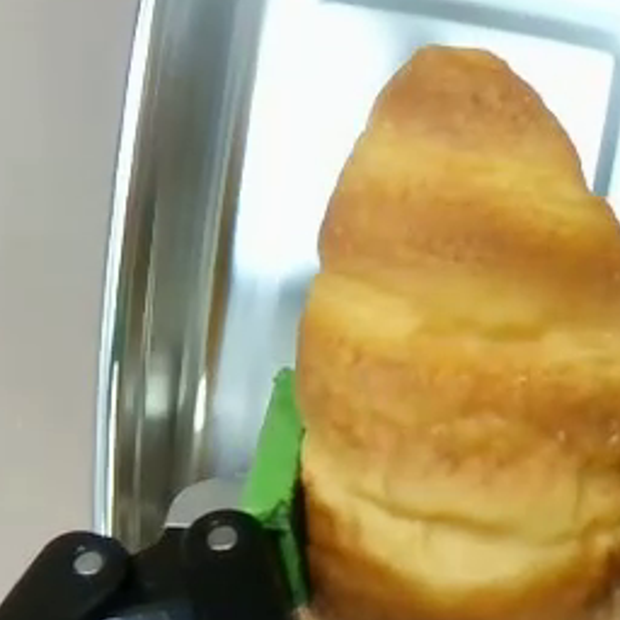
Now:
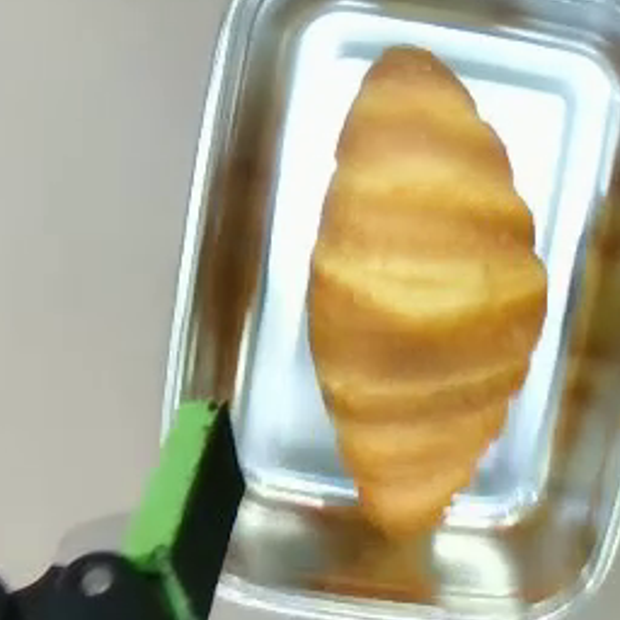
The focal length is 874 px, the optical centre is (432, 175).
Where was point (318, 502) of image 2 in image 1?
hidden
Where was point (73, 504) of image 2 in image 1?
[13, 550]
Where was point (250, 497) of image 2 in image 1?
hidden
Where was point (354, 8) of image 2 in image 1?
out of view
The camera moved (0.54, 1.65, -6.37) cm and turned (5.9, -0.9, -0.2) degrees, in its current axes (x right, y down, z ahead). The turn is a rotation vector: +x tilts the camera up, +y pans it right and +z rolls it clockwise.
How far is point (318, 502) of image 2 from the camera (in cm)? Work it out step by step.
Same point in image 1: hidden, so can't triangulate
Depth ~ 27.1 cm
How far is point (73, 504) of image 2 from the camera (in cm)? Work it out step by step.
Same point in image 1: (13, 550)
Lens distortion: too large to triangulate
Depth ~ 27.2 cm
